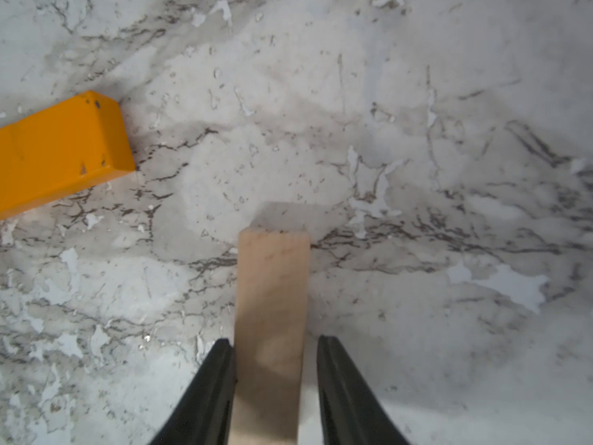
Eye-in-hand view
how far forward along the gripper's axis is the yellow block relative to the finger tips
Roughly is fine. 3 centimetres
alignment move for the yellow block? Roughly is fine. 8 centimetres to the left, 6 centimetres up
